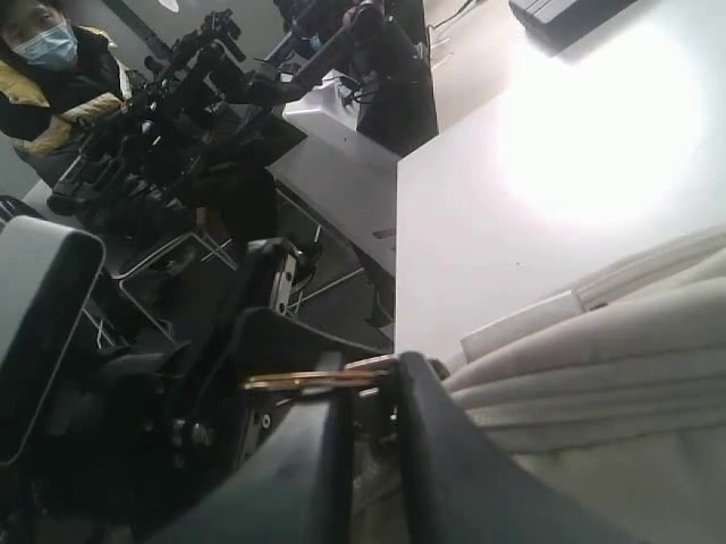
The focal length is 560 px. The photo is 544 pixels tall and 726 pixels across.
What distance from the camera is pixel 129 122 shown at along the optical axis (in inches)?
57.36

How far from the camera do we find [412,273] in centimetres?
72.0

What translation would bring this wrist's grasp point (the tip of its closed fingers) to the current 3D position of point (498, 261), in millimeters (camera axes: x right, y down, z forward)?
(151, -21, 503)

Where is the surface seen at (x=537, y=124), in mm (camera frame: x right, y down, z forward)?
(239, -172, 766)

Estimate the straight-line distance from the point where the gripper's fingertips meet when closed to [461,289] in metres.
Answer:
0.524

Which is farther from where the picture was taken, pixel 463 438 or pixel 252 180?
pixel 252 180

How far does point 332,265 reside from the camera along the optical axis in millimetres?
2467

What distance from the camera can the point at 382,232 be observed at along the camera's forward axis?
169.5cm

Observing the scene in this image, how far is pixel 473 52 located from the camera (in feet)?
3.620

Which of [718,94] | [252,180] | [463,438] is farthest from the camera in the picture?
[252,180]

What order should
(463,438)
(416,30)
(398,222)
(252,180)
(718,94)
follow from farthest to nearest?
(252,180) > (416,30) > (398,222) > (718,94) > (463,438)

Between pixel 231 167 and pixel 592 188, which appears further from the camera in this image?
pixel 231 167

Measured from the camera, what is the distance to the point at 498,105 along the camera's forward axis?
0.878 metres

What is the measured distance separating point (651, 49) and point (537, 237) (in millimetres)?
304

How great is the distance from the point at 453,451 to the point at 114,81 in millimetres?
1949

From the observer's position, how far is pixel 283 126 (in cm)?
152.2

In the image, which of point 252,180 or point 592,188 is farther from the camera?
point 252,180

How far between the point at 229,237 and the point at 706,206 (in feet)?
5.458

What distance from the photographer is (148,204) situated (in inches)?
64.19

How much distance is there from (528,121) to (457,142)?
0.129 metres

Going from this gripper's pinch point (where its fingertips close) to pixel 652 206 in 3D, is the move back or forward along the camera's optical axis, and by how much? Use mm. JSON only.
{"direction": "forward", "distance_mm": 408}

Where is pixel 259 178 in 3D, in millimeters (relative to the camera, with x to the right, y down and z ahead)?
(-316, -219, 1720)

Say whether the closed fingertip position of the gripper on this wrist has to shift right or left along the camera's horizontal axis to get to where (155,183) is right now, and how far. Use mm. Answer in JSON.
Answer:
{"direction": "left", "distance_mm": 569}

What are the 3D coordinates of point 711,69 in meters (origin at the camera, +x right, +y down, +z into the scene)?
(0.373, -0.192, 0.601)

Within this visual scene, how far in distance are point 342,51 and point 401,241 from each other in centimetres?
61.5

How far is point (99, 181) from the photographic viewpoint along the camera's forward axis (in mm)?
1568

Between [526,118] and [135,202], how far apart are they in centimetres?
119.0
